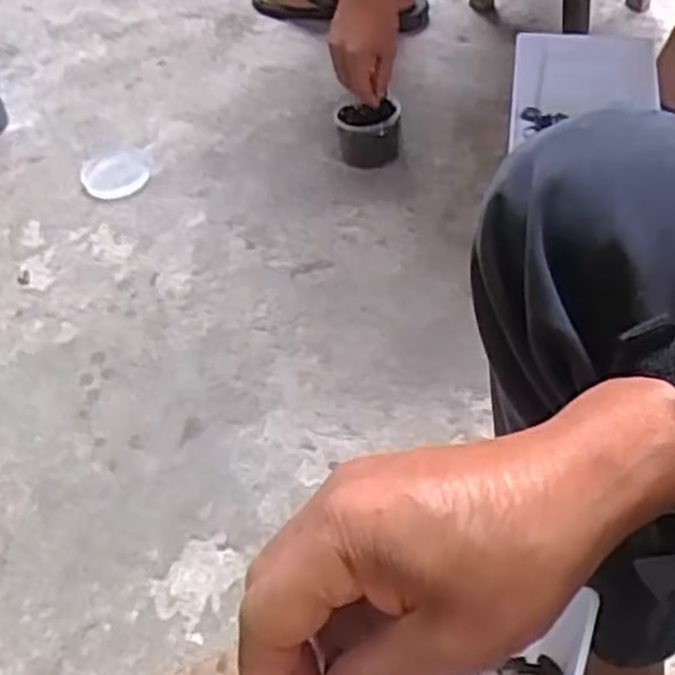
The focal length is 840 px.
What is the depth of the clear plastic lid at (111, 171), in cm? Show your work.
Opposite edges: (79, 173), (151, 173)
Physical size ≈ 9.2 cm
Size in pixels = 151 - 79 = 72 px
Distance from the camera = focal length · physical size / size in pixels = 840 · 9.2 / 72 = 107.3 cm
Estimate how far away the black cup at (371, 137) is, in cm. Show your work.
Opposite edges: (367, 105), (367, 169)
Physical size ≈ 8.1 cm
Size in pixels = 169 - 105 = 64 px
Distance from the camera = focal length · physical size / size in pixels = 840 · 8.1 / 64 = 106.3 cm
